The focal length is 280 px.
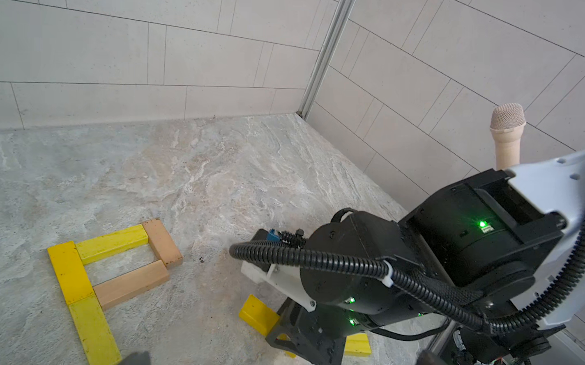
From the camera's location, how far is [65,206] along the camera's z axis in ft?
1.292

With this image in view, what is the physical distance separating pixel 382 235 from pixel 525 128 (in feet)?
2.184

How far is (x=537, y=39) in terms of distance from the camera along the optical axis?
2.031ft

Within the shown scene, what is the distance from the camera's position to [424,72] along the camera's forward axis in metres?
0.772

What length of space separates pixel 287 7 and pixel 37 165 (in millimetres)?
657

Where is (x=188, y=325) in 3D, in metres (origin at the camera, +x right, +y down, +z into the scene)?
(-0.136, 0.175, 0.341)

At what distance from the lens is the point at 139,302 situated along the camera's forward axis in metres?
0.341

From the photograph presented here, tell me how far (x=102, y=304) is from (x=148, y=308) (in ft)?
0.171

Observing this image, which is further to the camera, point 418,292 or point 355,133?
point 355,133

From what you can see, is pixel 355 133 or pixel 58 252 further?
pixel 355 133

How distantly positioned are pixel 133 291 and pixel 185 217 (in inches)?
5.75

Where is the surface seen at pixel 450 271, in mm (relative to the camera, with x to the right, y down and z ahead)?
(119, 64, 207)

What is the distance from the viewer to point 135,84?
2.001 ft

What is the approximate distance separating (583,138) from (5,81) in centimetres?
110.3

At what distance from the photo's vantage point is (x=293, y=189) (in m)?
0.632

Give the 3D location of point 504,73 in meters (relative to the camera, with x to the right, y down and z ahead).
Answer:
(0.478, -0.228, 0.662)

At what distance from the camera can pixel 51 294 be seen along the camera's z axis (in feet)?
1.012

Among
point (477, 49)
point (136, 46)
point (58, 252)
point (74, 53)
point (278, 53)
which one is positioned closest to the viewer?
point (58, 252)

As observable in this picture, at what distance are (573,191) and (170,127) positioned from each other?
65.4 cm

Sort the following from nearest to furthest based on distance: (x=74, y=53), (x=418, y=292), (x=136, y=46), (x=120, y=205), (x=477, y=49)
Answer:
1. (x=418, y=292)
2. (x=120, y=205)
3. (x=74, y=53)
4. (x=136, y=46)
5. (x=477, y=49)

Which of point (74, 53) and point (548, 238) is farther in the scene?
point (74, 53)

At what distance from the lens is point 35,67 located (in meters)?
0.489

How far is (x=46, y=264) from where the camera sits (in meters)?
0.329
